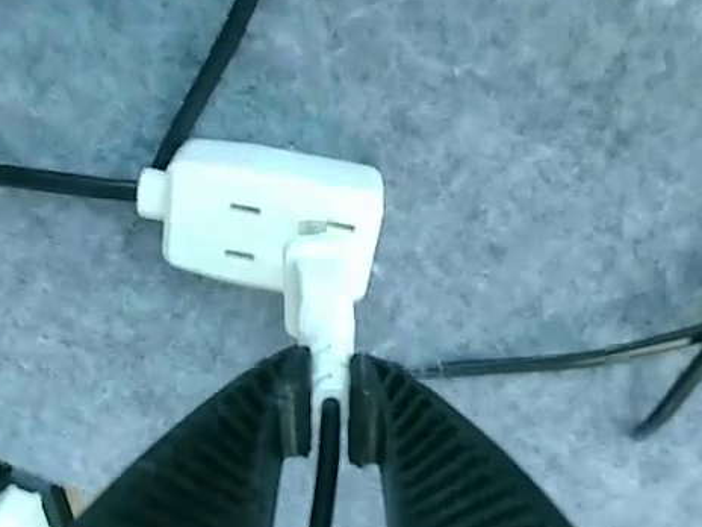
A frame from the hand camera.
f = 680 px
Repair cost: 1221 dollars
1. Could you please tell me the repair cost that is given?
1221 dollars
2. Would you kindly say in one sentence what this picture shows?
A black gripper holds a white plug against a white outlet block on a grey-blue surface, with black cables nearby.
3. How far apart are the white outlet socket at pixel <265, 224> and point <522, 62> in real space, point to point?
about 2.7 inches
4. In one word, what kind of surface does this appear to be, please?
Carpet
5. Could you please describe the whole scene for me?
A black gripper is holding a white plug with a black cord at a white power outlet block. The block lies on a mottled grey-blue surface, with several black cables around it. Part of a black and white object shows at the bottom left corner.
